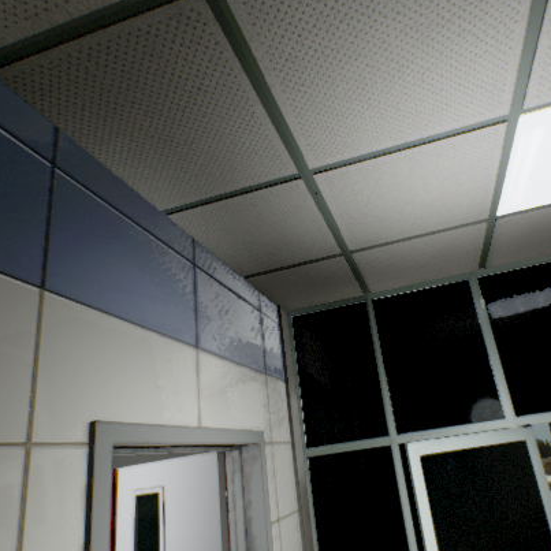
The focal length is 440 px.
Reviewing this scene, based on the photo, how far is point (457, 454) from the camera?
9.75 feet

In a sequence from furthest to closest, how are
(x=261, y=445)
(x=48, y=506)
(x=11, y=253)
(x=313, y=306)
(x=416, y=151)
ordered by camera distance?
(x=313, y=306)
(x=261, y=445)
(x=416, y=151)
(x=11, y=253)
(x=48, y=506)

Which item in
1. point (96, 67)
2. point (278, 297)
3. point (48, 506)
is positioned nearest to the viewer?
point (48, 506)

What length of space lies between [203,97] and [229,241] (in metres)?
1.14

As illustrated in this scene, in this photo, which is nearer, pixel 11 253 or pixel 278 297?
pixel 11 253

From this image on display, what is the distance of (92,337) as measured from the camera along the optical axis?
1722 millimetres

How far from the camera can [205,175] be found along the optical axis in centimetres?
218

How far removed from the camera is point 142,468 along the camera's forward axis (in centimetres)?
318

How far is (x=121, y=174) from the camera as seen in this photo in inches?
83.8

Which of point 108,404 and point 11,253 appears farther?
point 108,404

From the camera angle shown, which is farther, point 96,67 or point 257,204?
point 257,204

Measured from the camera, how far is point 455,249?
10.4 ft

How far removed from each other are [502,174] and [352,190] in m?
0.86

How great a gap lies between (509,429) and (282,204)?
239cm

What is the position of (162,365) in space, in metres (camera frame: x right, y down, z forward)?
(-0.52, 0.43, 2.09)

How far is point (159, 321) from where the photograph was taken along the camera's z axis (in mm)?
2157

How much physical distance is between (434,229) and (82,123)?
2091 millimetres

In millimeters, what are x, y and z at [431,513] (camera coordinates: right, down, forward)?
(1070, 1630, 2802)

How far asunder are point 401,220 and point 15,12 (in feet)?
6.77

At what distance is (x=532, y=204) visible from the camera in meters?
2.66

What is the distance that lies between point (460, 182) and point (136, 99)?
1.68 metres

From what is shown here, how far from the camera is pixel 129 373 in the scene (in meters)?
1.86

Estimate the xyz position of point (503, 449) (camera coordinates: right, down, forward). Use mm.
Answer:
(1697, 1289, 3006)
